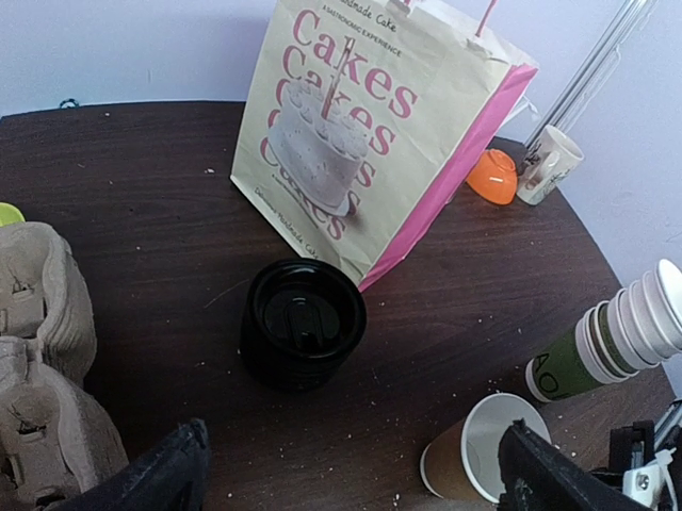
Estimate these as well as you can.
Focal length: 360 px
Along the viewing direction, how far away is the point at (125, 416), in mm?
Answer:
235 millimetres from the camera.
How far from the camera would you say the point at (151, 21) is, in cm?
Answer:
It's about 38 centimetres away.
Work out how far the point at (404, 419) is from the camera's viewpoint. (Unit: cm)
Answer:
Depth: 32 centimetres.
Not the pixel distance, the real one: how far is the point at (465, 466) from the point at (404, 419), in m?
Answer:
roughly 0.11 metres
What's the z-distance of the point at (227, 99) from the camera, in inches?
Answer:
Maybe 21 inches.
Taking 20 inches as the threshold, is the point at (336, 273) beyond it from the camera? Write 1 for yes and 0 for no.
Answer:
0
